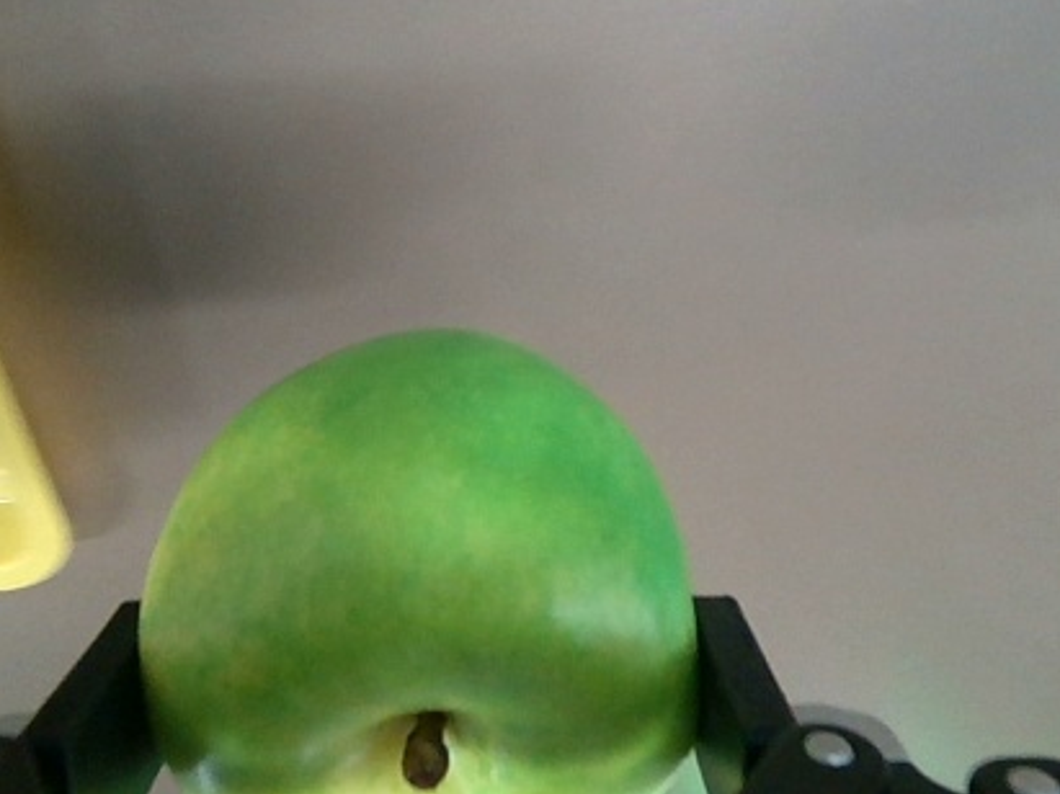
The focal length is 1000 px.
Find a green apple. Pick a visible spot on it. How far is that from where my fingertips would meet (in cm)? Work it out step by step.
Where the fingertips would meet: at (430, 627), depth: about 16.4 cm
Green apple: at (419, 627), depth: about 11.7 cm
Forward = object depth - fingertip depth = 11.7 - 16.4 = -4.7 cm
Right of the fingertips: about 0.2 cm
Down from the fingertips: about -1.7 cm
Distance = sqrt(forward^2 + right^2 + down^2) = sqrt((-4.7)^2 + 0.2^2 + (-1.7)^2) = 5.0 cm
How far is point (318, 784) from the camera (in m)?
0.127
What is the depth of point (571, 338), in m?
0.388
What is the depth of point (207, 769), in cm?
12.6
